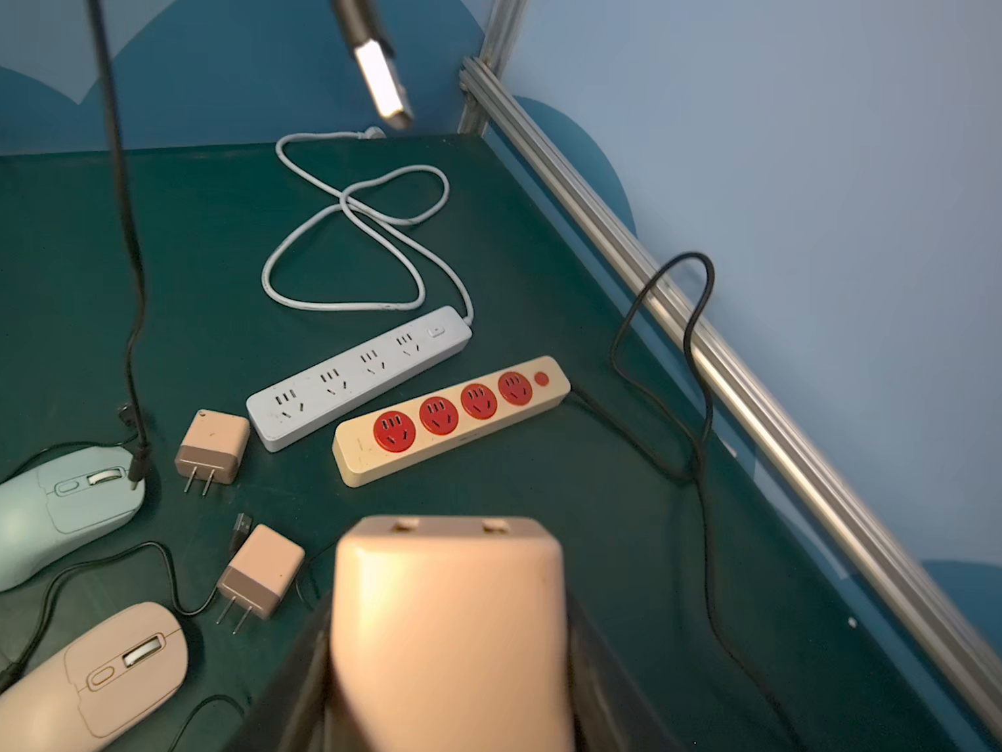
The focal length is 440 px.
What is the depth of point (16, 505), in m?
0.28
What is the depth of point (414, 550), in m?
0.08
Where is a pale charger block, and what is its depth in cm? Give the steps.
Pixel: (450, 701)
Opposite edges: (330, 651), (566, 653)
Apparent size = sqrt((566 - 330)^2 + (653 - 651)^2) = 236 px
Real size: about 4.0 cm
Depth = focal length * real size / apparent size = 440 * 4.0 / 236 = 7.5 cm
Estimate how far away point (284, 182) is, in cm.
59.0
